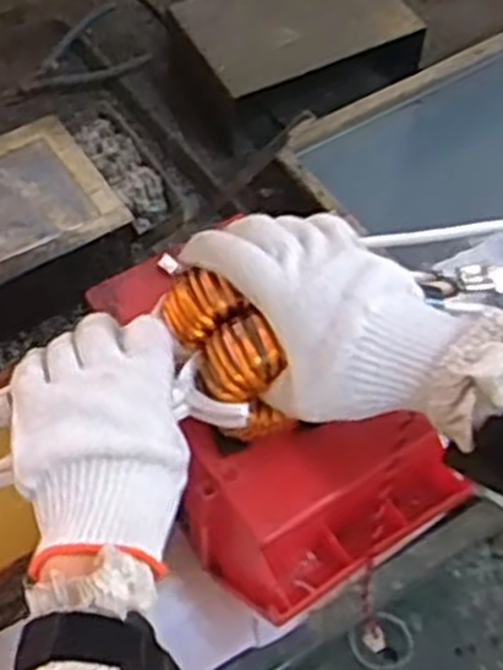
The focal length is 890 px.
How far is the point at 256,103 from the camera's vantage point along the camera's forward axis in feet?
2.878

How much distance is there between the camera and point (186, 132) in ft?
2.930

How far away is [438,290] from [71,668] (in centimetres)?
29.1

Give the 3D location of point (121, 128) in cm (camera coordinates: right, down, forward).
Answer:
(-10.9, -17.5, 73.0)

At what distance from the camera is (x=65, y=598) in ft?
1.295

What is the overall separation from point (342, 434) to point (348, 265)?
0.103 m

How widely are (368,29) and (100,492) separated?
582mm

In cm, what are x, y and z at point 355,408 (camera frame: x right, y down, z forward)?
(5.0, 3.5, 46.8)

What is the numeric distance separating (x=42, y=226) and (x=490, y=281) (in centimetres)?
32.7

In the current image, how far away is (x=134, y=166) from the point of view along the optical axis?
706 millimetres

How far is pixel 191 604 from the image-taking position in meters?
0.608

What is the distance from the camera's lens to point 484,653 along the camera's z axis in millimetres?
1459

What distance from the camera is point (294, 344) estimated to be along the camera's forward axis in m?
0.466

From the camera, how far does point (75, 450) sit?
17.18 inches

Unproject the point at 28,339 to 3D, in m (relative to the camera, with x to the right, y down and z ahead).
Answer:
(-0.179, 0.002, 0.705)

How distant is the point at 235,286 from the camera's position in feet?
1.605
